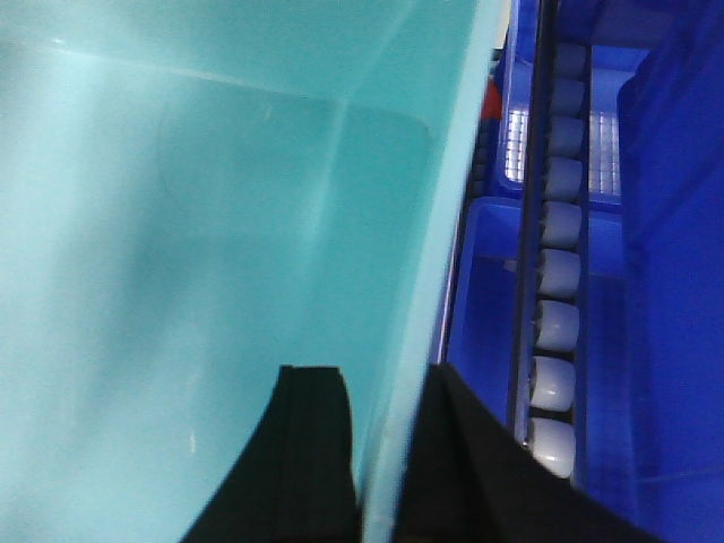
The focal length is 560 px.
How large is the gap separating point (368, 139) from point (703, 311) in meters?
0.178

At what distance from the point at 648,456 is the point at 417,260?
0.799ft

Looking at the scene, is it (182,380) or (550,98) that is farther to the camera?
(550,98)

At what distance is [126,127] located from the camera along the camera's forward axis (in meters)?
0.212

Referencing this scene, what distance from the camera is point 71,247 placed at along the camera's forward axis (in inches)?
8.03

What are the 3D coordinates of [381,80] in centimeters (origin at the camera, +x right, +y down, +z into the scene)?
(0.8, -6.9, 22.3)

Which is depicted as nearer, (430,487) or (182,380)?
(430,487)

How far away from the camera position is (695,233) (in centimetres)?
28.4

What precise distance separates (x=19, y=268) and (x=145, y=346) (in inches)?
2.02

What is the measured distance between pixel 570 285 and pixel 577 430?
88 millimetres

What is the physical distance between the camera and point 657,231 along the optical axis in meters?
0.327

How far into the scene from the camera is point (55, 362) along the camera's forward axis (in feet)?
0.662

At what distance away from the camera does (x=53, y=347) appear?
0.662 feet

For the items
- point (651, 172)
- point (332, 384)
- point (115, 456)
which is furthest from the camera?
point (651, 172)

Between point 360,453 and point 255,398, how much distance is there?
0.408ft

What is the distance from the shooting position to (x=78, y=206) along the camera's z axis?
205mm

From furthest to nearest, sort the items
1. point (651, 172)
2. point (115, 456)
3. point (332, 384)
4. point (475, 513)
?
point (651, 172) > point (115, 456) > point (332, 384) > point (475, 513)

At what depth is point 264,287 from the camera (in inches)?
8.33

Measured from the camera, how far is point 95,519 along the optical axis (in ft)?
0.650

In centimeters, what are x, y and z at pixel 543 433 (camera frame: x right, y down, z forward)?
(10.0, 9.9, 30.8)

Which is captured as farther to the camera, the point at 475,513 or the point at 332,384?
the point at 332,384

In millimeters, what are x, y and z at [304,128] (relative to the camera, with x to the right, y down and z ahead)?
(-22, -50, 224)

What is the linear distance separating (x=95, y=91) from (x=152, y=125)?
0.086 ft
